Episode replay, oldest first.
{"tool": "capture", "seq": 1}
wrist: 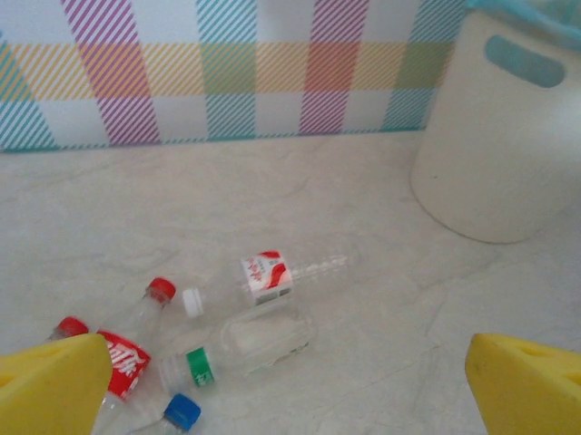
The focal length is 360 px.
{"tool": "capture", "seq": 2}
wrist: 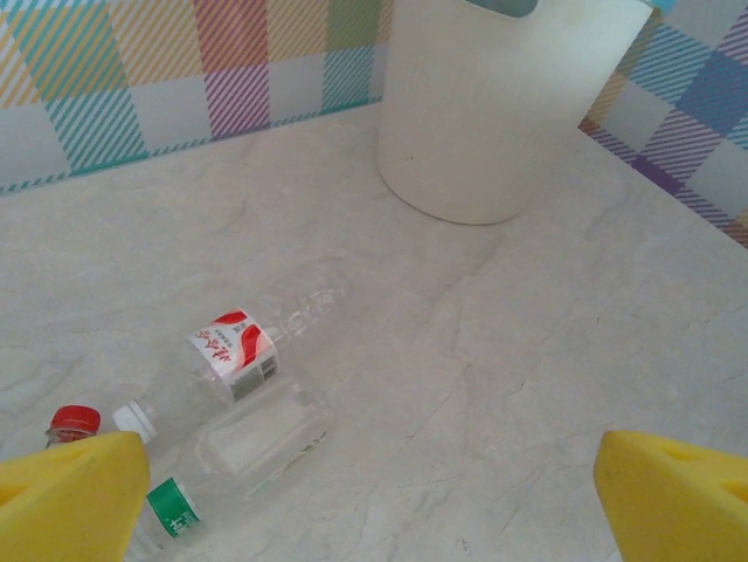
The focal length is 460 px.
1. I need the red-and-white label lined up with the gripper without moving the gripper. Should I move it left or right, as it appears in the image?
Right
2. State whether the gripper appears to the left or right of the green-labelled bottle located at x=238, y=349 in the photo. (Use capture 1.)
Right
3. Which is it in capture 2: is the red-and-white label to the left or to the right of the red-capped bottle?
Right
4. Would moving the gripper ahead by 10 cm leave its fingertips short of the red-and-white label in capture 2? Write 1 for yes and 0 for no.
1
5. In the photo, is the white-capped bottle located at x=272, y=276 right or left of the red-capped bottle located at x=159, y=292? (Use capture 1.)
Right
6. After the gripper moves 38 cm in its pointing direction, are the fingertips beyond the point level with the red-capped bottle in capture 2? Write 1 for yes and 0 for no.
1
